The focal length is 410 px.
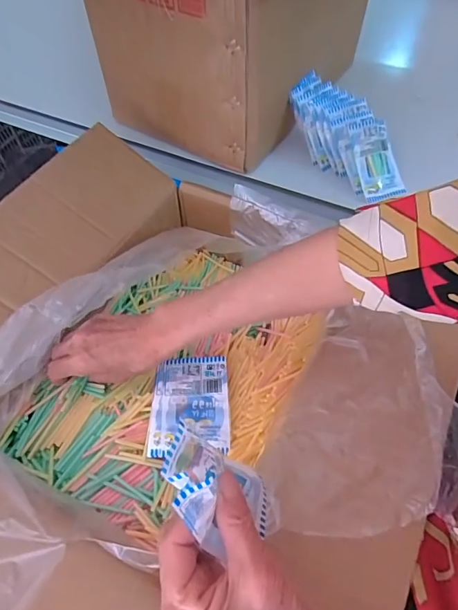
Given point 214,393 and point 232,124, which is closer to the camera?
point 214,393

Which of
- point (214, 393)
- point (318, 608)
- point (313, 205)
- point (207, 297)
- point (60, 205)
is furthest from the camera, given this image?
point (313, 205)

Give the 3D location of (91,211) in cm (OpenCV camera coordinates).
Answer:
(-16.4, -11.2, 48.5)

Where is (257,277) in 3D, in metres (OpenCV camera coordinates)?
(0.025, -0.024, 0.355)

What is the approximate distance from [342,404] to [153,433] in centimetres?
18.3

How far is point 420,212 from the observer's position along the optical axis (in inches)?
11.01

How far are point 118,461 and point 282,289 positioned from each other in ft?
0.747

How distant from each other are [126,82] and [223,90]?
156 mm

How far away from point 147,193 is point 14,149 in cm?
130.5

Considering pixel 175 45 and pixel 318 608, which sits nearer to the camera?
pixel 318 608

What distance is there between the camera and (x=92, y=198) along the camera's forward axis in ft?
1.607

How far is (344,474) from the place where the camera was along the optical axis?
1.089ft

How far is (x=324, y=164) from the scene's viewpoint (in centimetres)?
58.4

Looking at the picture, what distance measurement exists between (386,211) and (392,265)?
0.133 feet

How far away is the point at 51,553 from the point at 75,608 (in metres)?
0.040

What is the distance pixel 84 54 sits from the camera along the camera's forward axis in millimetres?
640

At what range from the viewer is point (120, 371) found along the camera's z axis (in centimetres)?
39.3

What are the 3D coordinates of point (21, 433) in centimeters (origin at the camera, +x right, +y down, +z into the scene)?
(-21.1, 13.1, 41.2)

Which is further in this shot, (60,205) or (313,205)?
(313,205)

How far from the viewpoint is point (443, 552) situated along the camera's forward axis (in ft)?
1.235

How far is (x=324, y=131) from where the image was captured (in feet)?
1.849

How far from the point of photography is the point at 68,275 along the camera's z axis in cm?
44.7

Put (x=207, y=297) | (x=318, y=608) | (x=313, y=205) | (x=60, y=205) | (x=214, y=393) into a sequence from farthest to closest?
(x=313, y=205), (x=60, y=205), (x=214, y=393), (x=207, y=297), (x=318, y=608)
